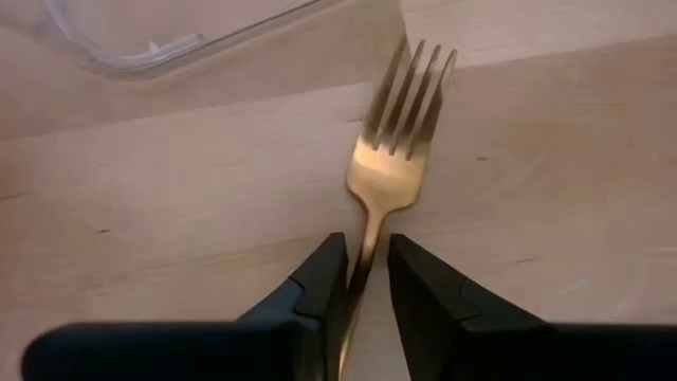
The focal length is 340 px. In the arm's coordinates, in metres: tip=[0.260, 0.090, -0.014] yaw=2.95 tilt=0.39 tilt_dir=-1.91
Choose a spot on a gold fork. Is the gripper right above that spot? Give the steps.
Gold fork: pixel (397, 159)
Going straight down, the gripper lands at: (369, 251)
Offset right in the image ≈ 0.008 m
Offset up in the image ≈ 0.029 m
Image right, in the arm's axes = (cos(yaw), sin(yaw)) = (cos(2.95), sin(2.95)) = (-0.982, 0.190)
Image up, in the arm's axes = (-sin(yaw), cos(yaw)) = (-0.190, -0.982)
Move = offset right × image right + offset up × image up = 0.008 × (-0.982, 0.190) + 0.029 × (-0.190, -0.982) = (-0.013, -0.027) m
Goal = tip + move = (0.260, 0.090) + (-0.013, -0.027) = (0.247, 0.063) m
Length of the move = √((-0.013)² + (-0.027)²) = 0.030 m
Lined up (within 0.02 m)? 0.030 ≥ 0.02, so no
